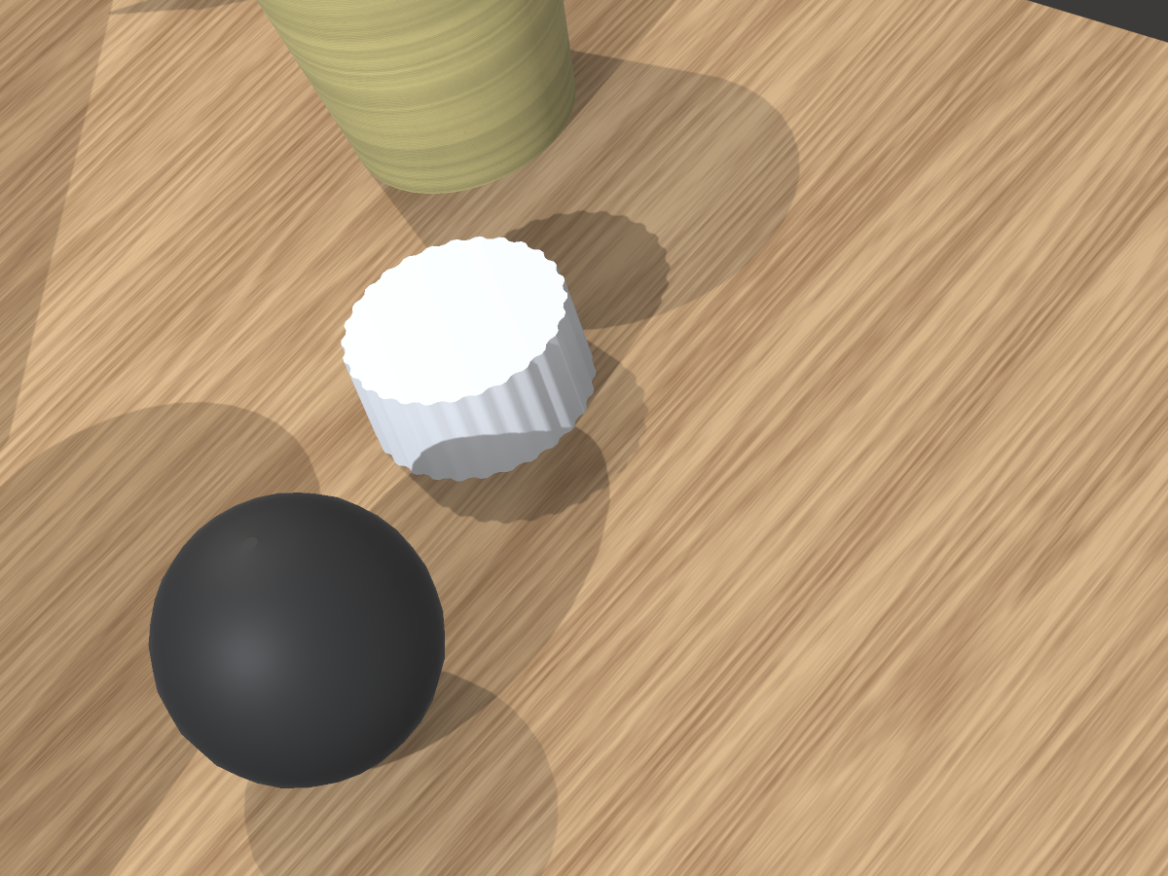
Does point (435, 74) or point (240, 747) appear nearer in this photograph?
point (240, 747)

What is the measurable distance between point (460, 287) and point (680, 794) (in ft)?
0.440

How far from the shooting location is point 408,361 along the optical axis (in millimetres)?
725

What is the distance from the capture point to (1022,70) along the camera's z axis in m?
0.774

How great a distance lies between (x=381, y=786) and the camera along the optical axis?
2.227ft

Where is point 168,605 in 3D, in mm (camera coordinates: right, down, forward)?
(-78, 32, 657)

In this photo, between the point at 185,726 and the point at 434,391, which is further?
the point at 434,391

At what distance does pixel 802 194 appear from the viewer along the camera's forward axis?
76.5cm

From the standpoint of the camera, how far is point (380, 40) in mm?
754

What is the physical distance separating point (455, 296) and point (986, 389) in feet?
0.373

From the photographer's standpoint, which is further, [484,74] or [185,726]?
[484,74]

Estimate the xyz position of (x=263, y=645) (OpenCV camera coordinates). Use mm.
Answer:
(-59, 38, 644)

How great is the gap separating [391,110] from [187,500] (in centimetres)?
9.9

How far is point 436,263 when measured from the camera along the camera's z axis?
2.442ft

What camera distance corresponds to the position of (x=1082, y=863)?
624mm

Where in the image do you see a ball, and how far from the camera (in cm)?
(297,639), 64.3 cm

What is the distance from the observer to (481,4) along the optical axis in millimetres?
754
